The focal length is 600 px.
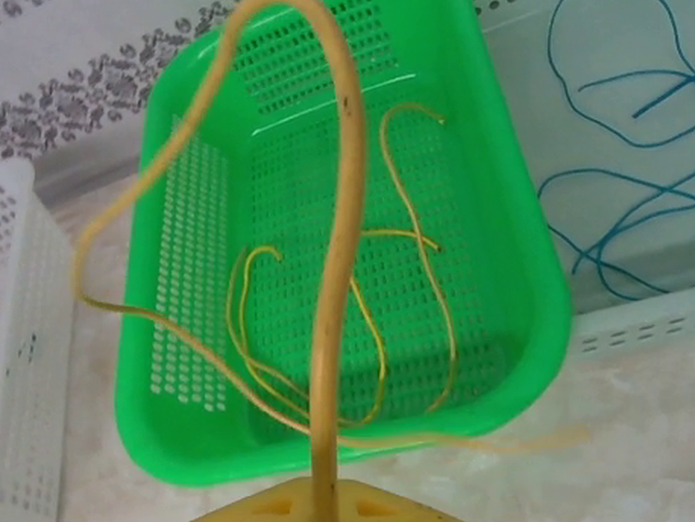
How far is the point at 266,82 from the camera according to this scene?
0.53 m

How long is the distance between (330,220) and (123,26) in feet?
0.84

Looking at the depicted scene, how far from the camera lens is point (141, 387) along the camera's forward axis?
0.36 metres

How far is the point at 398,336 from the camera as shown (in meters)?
0.41

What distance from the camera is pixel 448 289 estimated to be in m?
0.41

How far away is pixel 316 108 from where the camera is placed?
546 millimetres

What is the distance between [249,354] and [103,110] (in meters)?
0.32

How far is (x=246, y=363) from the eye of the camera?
1.423 feet

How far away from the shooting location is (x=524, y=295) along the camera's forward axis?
31.6 centimetres

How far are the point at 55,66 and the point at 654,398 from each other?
556mm

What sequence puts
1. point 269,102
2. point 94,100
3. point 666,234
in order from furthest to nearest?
point 94,100 > point 269,102 > point 666,234

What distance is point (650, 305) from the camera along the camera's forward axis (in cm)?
28.6

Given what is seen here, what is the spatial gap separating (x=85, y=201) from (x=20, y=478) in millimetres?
316

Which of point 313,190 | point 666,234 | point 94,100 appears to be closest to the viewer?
point 666,234

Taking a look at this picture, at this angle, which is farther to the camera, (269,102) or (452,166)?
(269,102)

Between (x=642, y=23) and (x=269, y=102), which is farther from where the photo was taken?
(x=269, y=102)

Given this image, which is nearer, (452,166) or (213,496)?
(213,496)

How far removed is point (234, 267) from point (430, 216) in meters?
0.16

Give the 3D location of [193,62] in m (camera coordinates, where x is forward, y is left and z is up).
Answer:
(0.504, 0.130, 0.167)

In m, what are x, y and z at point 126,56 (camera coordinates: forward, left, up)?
(0.550, 0.205, 0.189)

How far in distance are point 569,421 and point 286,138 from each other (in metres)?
0.34

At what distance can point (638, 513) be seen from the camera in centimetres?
31.5

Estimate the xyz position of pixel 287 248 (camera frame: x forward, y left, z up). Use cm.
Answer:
(48.4, 4.9, 1.0)
